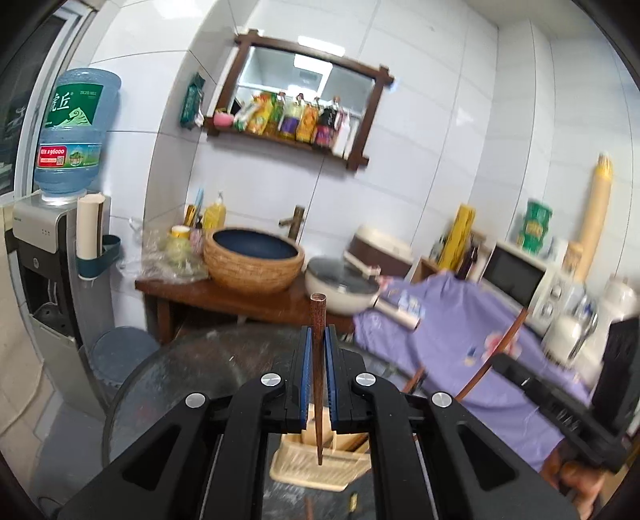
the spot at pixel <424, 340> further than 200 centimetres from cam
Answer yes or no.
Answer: no
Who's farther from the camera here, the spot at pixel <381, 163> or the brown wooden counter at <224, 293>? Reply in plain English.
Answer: It's the spot at pixel <381, 163>.
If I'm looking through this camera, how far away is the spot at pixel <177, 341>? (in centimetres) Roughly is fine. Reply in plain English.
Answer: Looks like 52 centimetres.
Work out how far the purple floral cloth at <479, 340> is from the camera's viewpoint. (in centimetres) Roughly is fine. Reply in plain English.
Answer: Maybe 78 centimetres.
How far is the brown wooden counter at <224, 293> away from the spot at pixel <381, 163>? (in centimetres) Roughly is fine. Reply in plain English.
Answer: It's about 93 centimetres.
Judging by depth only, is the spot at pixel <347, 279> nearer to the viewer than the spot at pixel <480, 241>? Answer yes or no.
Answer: yes
